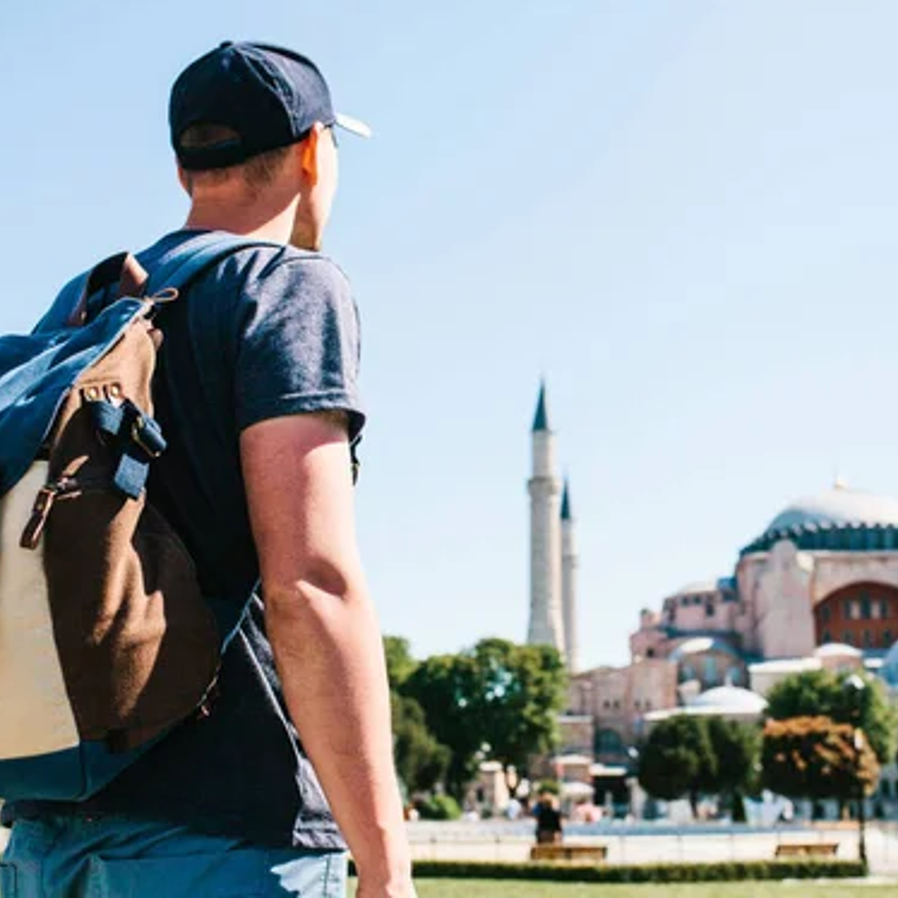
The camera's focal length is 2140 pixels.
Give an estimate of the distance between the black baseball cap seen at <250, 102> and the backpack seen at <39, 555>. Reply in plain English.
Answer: ~0.45 metres
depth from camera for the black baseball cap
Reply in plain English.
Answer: Estimated at 1.96 metres.
